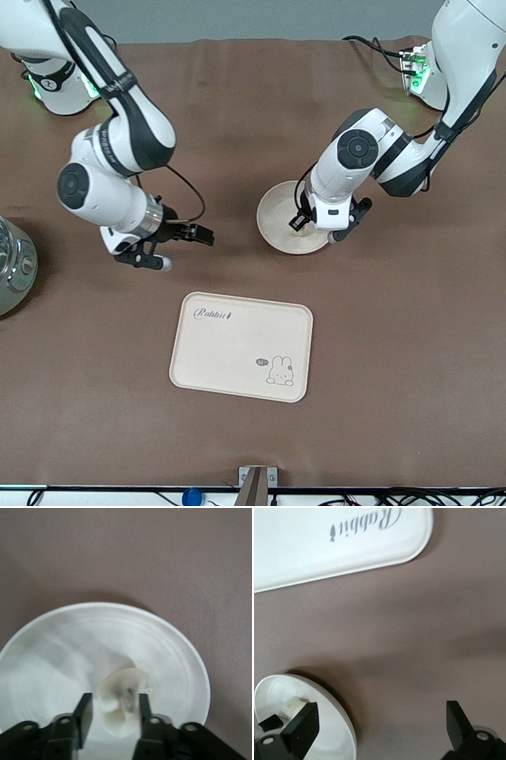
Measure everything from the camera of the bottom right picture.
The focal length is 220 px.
<question>Right or left: which way to slide the gripper toward the plate at [278, 691]?</question>
<answer>left</answer>
<question>how far ahead of the gripper tips is the plate at [278, 691] along its axis
Report lengths in cm. A rough figure will do.</question>
<answer>16 centimeters</answer>
